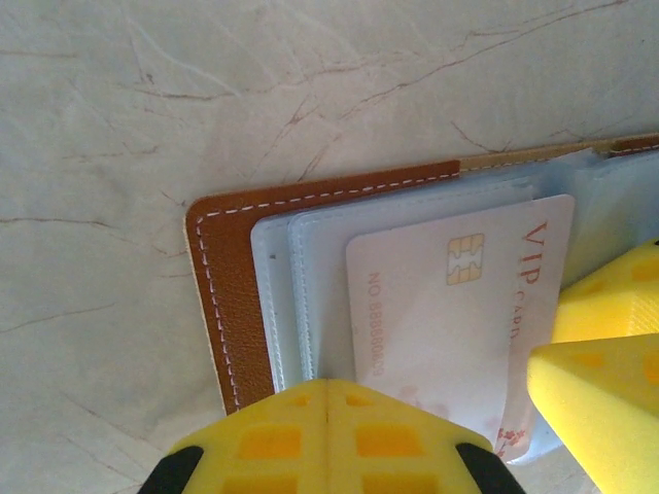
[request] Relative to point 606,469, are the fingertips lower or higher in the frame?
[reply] In the frame, the fingertips appear higher than point 606,469.
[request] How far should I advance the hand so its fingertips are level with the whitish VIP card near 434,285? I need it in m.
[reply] It's 0.008 meters.
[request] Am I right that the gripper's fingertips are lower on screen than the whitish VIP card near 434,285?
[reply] Yes.
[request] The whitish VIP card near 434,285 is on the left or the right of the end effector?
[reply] Right!
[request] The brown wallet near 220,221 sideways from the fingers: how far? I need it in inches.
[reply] Looks like 0.8 inches to the left.
